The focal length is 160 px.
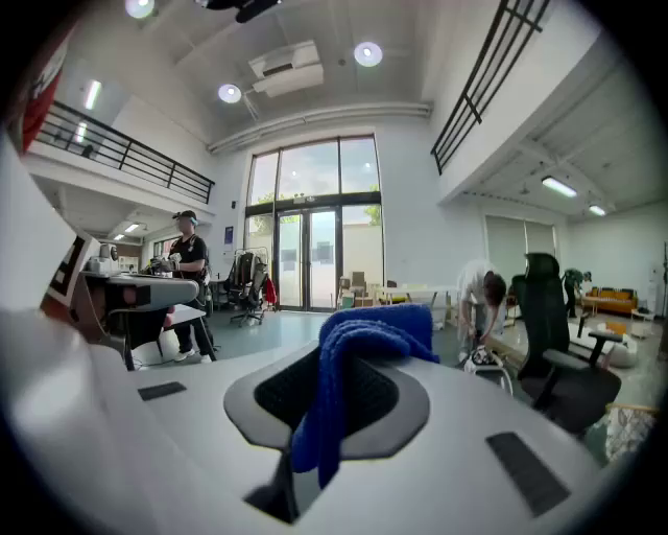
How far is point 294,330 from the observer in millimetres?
2544

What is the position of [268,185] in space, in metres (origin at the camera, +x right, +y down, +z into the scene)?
(-1.773, -2.143, 3.790)

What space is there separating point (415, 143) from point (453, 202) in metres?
1.594

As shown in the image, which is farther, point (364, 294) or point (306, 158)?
point (306, 158)

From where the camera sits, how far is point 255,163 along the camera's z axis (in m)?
3.893

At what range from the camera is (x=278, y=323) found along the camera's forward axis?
281.8cm

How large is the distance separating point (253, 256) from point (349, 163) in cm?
313.5

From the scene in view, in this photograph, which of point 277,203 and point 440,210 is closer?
point 440,210

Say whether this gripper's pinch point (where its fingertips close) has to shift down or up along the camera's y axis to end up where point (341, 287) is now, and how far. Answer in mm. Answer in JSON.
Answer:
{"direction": "down", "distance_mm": 371}

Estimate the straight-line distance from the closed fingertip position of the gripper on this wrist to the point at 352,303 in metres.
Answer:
2.224

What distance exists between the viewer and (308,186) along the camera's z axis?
3.611 meters

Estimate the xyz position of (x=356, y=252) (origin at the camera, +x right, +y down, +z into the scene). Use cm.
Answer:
(46.8, -28.7, 341.6)

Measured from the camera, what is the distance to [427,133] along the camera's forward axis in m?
2.778

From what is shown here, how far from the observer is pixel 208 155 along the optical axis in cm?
336.9

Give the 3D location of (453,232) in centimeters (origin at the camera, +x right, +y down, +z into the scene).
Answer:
(245.6, -68.4, 279.4)

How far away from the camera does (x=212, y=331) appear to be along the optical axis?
2150mm

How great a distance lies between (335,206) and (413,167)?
1.953 meters

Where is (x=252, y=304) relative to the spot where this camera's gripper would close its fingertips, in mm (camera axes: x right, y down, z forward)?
(-1486, 652, 2508)

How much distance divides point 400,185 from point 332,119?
2.386 meters

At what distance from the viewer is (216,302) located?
3.404 metres

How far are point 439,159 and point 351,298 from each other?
11.068ft

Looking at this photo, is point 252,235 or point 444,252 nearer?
point 444,252

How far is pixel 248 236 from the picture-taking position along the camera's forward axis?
152.37 inches

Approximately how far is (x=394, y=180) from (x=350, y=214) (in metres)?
1.213

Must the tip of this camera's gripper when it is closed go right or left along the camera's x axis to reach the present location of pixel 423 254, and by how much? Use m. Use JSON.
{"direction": "right", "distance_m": 1.766}
